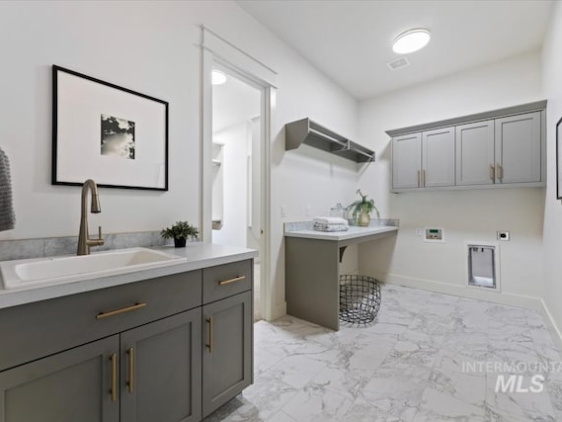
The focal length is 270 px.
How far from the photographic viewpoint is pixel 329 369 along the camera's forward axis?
1.85 m

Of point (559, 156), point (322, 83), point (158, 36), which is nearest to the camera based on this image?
point (158, 36)

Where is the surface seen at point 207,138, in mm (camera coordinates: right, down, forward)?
(-547, -537, 1966)

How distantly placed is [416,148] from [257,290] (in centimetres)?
281

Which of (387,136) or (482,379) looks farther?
(387,136)

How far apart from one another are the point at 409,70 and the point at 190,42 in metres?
2.74

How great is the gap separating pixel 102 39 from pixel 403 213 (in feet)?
12.4

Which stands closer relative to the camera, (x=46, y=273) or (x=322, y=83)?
(x=46, y=273)

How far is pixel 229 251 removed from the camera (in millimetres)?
1471

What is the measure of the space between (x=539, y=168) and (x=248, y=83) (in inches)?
118

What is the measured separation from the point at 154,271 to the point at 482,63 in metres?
4.16

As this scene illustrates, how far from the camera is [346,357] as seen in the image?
200cm

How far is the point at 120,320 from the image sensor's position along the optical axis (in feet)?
3.22

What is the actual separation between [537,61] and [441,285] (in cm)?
273

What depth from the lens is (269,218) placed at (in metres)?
2.61

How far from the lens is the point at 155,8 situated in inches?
66.4

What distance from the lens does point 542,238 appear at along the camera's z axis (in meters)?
3.00

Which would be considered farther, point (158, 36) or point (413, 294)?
point (413, 294)

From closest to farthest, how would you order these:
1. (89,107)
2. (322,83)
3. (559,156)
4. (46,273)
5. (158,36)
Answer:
1. (46,273)
2. (89,107)
3. (158,36)
4. (559,156)
5. (322,83)

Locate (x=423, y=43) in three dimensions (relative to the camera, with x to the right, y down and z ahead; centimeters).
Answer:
(143, -169, 278)

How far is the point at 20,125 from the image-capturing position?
3.86 ft

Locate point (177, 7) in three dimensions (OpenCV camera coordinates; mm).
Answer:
(-716, -1400, 1805)

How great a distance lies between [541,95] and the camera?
2.99m
